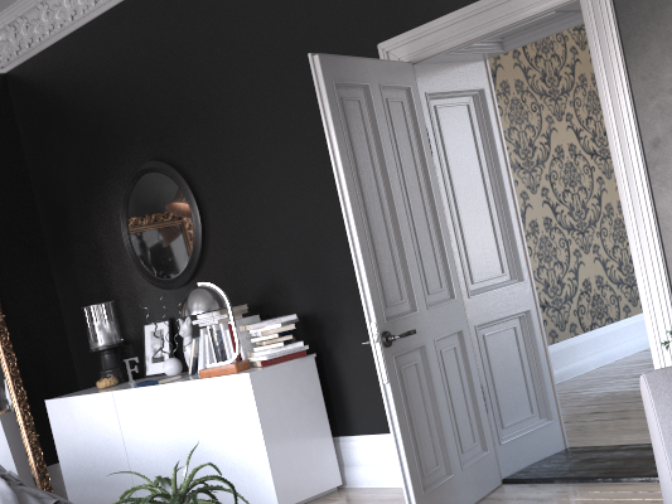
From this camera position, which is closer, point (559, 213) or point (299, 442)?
point (299, 442)

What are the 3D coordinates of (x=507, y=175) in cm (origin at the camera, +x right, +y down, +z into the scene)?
(100, -44, 677)

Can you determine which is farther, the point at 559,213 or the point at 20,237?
the point at 559,213

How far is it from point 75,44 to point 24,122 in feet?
3.27

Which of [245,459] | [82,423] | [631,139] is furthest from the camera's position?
[82,423]

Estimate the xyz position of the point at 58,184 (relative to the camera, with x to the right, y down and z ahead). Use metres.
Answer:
(-2.20, -0.54, 8.82)

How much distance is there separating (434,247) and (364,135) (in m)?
0.80

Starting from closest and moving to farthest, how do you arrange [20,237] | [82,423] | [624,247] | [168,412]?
[168,412] < [82,423] < [20,237] < [624,247]

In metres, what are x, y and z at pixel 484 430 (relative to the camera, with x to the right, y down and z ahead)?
(0.81, 0.98, 6.15)

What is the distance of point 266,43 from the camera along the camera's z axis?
701 centimetres

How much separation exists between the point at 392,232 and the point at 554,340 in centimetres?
449

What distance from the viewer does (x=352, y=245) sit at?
5335 millimetres

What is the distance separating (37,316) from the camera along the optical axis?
351 inches

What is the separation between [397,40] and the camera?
6.28m

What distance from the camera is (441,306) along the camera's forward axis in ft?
19.7

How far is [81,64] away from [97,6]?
19.7 inches

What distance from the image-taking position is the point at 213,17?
23.9ft

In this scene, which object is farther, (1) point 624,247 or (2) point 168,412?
(1) point 624,247

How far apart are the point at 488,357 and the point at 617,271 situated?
4590 millimetres

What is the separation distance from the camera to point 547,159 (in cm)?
1016

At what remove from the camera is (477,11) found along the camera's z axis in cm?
591

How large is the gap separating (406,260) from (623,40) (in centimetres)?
142

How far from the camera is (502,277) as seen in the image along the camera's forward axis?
6656 mm
